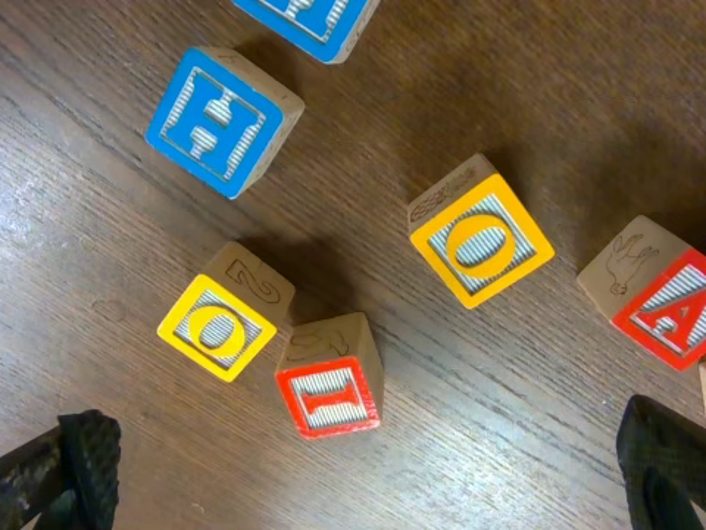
If I drag the yellow-faced cube near x=478, y=240 straight toward the red-faced cube near x=328, y=374, which way does it move in the image, left or right?
Answer: left
In this frame rotated by 180 degrees, is the red-faced cube near x=328, y=374 to the right or left of the yellow-faced cube near x=478, y=240?
Answer: right
If pixels are streamed from the bottom row upward, does the yellow-faced cube near x=478, y=240 arrive after the red-faced cube near x=328, y=374?
Answer: yes
